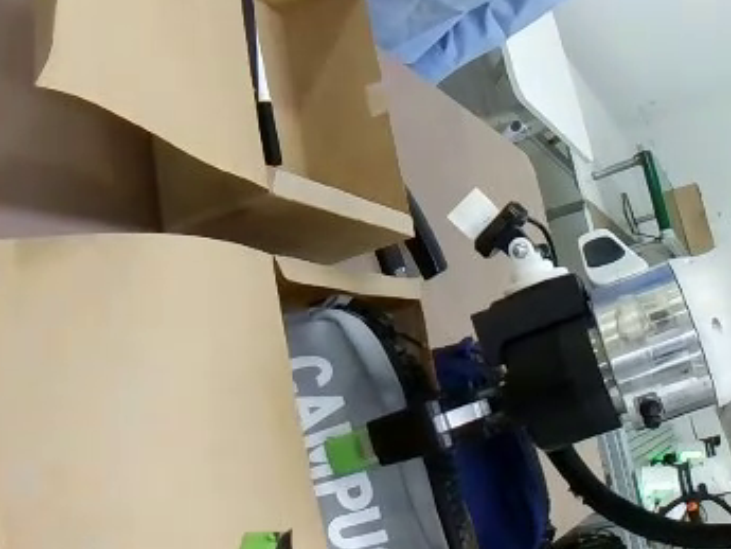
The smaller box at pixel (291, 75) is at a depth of 641 mm.
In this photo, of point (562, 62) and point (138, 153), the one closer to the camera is point (138, 153).
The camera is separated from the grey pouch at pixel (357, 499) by 449 mm.
